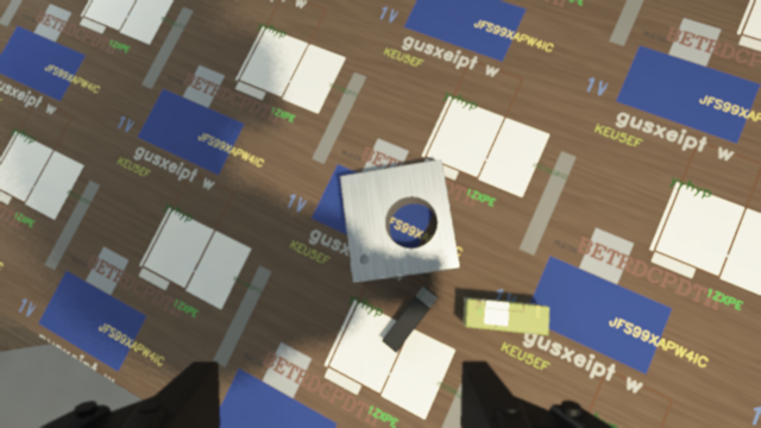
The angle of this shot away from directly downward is 12°.
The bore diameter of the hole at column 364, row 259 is 0.3 in.
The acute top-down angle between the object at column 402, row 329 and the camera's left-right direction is 52°.
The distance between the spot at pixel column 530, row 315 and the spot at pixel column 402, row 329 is 3.6 in.
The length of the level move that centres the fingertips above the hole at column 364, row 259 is 2.2 in.
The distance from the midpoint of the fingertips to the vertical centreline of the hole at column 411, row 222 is 3.2 in.
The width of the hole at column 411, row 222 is 1.6 in.
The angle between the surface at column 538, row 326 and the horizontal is 0°.
